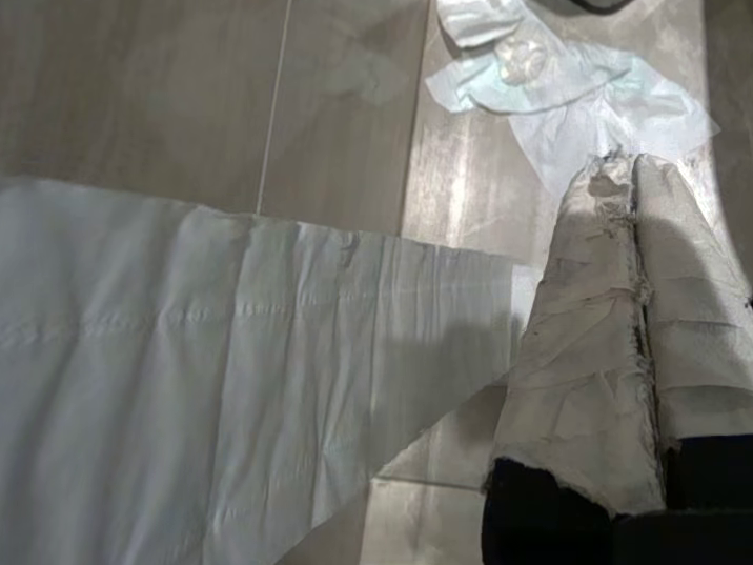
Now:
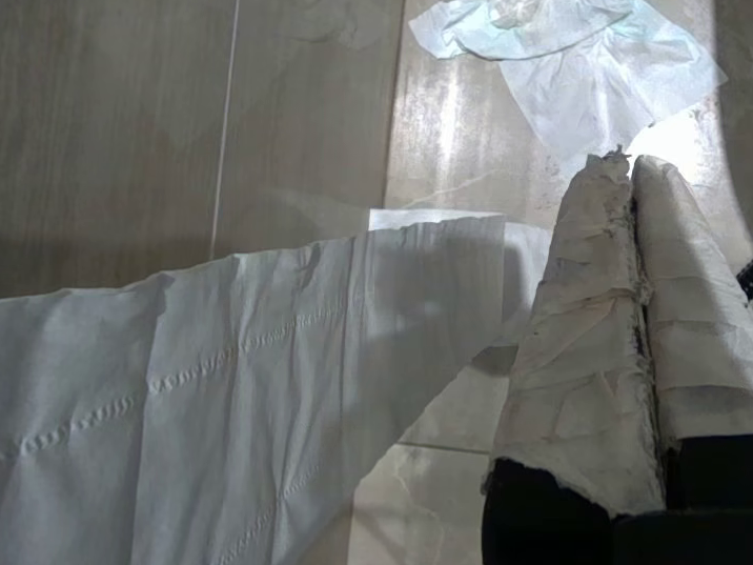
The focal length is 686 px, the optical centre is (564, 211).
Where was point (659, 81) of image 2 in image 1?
[657, 132]
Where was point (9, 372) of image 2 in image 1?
[160, 253]
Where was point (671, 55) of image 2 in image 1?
[667, 108]
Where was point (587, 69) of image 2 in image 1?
[589, 122]
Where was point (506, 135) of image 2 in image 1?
[514, 183]
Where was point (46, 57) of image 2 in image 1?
[134, 80]
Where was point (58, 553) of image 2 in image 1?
[175, 411]
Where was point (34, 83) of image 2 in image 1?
[123, 101]
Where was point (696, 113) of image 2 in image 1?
[692, 161]
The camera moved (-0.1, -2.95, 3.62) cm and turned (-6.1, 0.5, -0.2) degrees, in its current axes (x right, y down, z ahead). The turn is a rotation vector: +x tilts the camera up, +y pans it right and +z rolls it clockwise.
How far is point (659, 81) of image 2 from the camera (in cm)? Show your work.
Same point in image 1: (657, 132)
Lens distortion: small
Corrected for the turn = (657, 132) rotated by (6.1, -0.5, 0.2) degrees = (653, 57)
Shift in y = 57 − 81 = -24 px
Pixels from centre = 57 − 211 = -154 px
Depth = (focal length × move down − pixels from centre × move ahead) / shift = (686 × (-2.95) − (-154) × 3.62) / (-24) = (-2023.7 − (-557.48)) / (-24) = -1466.22 / (-24) = 61.1 cm
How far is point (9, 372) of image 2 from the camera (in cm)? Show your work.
Same point in image 1: (160, 253)
Lens distortion: too large to triangulate
Depth by eye ≈ 9.7 cm
